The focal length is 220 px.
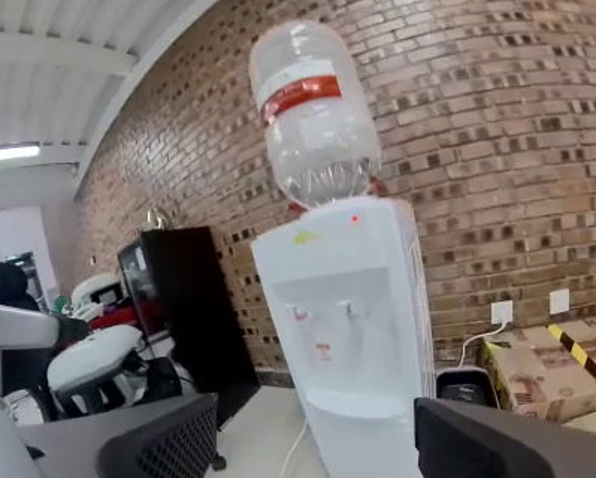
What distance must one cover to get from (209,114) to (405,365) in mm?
1439

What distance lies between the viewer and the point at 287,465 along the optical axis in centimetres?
60.8

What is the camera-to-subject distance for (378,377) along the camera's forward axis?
361mm

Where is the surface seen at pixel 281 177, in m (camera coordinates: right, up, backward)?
(-0.037, 0.139, -0.506)

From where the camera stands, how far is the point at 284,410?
3.171 feet

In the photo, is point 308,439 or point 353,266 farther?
point 308,439

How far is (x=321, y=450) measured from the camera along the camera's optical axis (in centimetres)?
45.7

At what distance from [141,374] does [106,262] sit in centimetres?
222.8

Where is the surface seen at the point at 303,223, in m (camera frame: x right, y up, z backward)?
(0.010, 0.027, -0.392)

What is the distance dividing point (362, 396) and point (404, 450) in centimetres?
15.9

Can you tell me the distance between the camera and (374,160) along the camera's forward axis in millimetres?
443

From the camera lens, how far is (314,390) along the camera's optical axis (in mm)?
452

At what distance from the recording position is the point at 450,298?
743 mm

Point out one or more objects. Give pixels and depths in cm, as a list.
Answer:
- dispenser (359,333): 36.9 cm

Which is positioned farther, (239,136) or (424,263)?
(239,136)

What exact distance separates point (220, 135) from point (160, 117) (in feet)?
2.144

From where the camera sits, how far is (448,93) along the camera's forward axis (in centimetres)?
68.4

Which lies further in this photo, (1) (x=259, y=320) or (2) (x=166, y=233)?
(1) (x=259, y=320)
